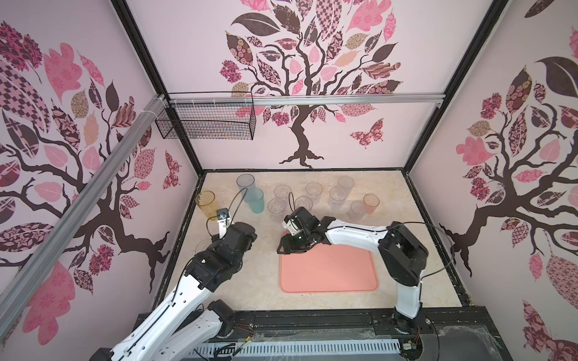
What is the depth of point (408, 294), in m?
0.573
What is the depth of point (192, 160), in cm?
116.5
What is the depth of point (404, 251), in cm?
53.0
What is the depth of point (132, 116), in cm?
75.7
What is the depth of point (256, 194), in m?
1.038
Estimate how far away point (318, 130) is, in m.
1.096
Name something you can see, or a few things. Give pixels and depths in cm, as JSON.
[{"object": "black wire basket", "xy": [236, 121], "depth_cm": 81.5}, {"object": "orange-pink cup", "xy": [371, 201], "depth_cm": 100.6}, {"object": "pale pink cup", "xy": [358, 208], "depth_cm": 98.8}]
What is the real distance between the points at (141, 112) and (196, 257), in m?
0.622
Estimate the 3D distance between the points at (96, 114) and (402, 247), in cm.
90.5
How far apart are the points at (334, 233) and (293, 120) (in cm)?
63.6
